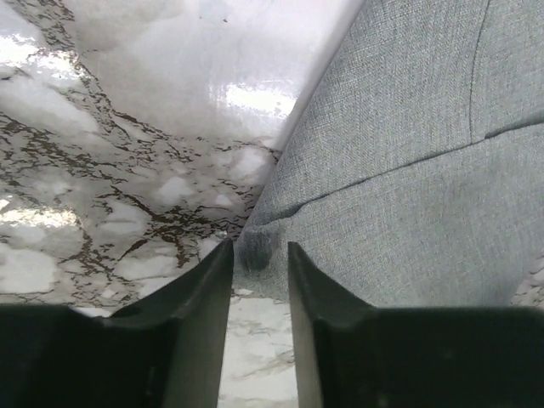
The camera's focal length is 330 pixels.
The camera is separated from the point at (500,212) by 22.3 cm.
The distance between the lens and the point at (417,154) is 18.3 cm.
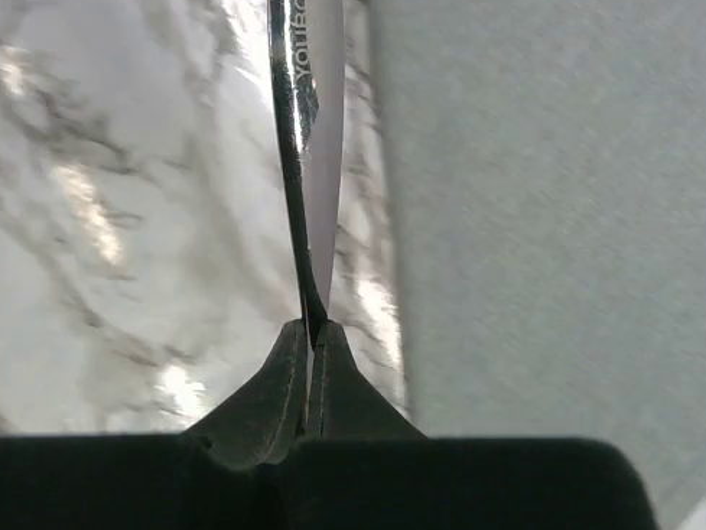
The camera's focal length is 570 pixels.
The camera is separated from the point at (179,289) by 29.7 cm.
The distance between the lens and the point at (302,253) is 13.4 cm.
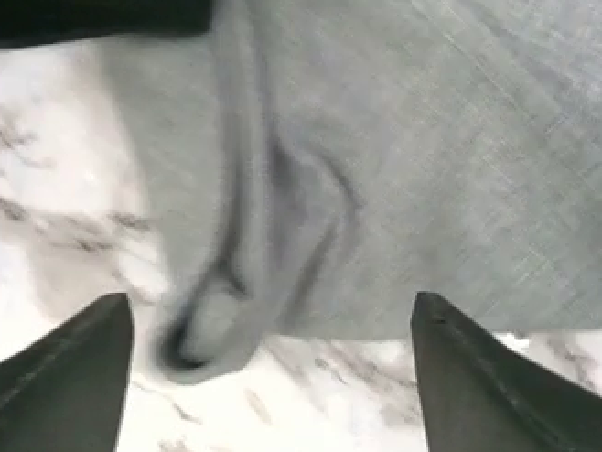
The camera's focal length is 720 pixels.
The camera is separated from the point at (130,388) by 28.0 cm.
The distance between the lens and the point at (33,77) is 25.1 cm.
